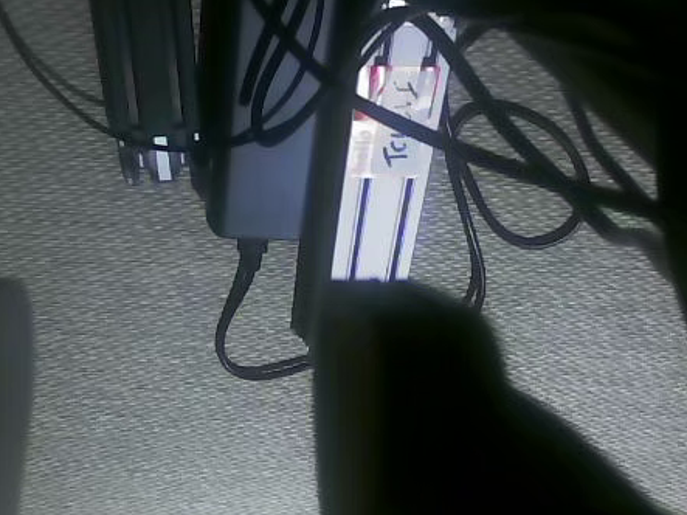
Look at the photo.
sensor-to-point (507, 290) distance	29 inches.
lens-to-point (79, 138) distance	25 inches.
point (200, 490) distance from viewpoint	32 inches.
proximity winner point (653, 331) vs point (89, 118)	Point (89, 118).
point (79, 475) range from camera	31 inches.
